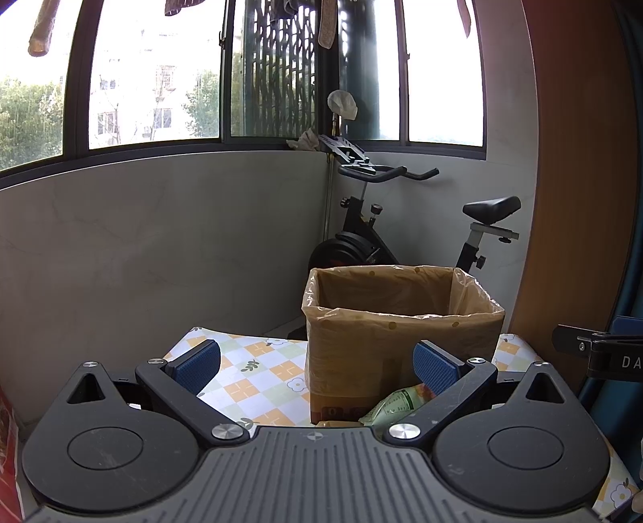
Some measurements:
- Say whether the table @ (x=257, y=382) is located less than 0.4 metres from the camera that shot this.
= no
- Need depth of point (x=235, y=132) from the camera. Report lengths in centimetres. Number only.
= 119.7
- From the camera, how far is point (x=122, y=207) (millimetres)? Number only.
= 833
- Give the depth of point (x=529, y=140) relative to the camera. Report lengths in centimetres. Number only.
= 82.4
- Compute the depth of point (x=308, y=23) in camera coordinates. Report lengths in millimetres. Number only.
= 1248
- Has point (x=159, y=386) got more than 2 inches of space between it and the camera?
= yes
